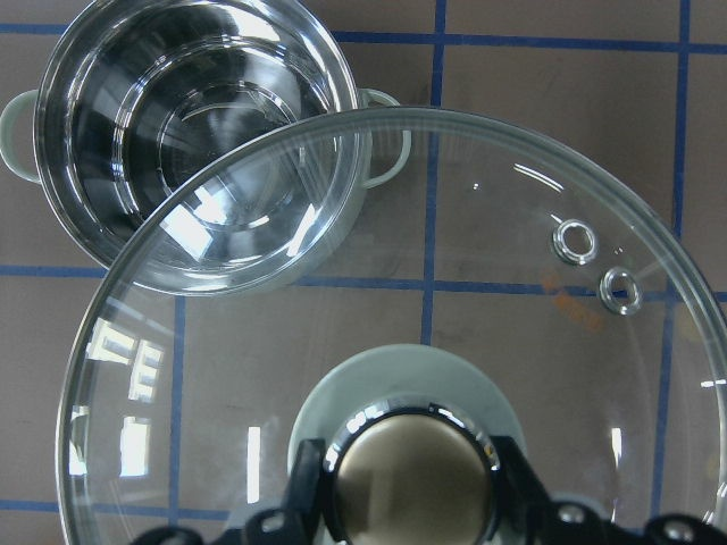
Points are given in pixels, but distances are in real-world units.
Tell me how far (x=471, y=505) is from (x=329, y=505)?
0.036 meters

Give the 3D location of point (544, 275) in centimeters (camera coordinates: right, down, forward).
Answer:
(15.6, 0.6, 46.9)

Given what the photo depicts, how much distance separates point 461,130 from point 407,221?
8.45 inches

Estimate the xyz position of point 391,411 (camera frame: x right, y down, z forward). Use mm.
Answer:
(5, 37, 137)

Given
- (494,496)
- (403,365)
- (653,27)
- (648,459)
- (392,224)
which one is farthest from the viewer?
(653,27)

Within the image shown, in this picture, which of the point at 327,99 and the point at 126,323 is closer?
the point at 126,323

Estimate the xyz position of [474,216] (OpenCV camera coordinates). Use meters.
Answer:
(0.080, -0.041, 0.407)

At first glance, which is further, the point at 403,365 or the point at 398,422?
the point at 403,365

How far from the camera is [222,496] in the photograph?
23.2 cm

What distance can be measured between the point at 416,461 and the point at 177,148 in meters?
0.414

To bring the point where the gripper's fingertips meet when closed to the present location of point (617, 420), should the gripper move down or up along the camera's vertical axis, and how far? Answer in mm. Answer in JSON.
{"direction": "down", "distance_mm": 66}

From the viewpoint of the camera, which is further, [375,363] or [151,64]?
[151,64]

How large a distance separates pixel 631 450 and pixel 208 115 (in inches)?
18.72

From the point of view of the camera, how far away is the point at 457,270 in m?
0.491

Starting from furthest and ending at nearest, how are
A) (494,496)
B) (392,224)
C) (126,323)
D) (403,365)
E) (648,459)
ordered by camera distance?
1. (648,459)
2. (392,224)
3. (126,323)
4. (403,365)
5. (494,496)

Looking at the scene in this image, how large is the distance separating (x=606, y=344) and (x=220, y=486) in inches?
12.66

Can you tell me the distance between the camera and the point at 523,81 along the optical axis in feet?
1.646

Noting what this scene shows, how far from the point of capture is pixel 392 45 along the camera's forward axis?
503 millimetres

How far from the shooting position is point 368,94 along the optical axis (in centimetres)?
41.7

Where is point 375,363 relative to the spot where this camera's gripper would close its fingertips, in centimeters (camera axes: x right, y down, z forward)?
(-0.9, -3.1, 0.2)

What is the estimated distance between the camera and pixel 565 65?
19.71 inches

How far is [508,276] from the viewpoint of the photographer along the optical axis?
0.486 m

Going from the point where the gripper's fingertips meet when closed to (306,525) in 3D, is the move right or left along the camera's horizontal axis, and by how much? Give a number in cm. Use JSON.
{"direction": "left", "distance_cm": 2.5}

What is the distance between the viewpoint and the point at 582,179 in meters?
0.206

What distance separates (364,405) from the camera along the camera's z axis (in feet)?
0.468

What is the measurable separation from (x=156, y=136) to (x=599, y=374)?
42.9 cm

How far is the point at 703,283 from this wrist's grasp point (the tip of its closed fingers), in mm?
126
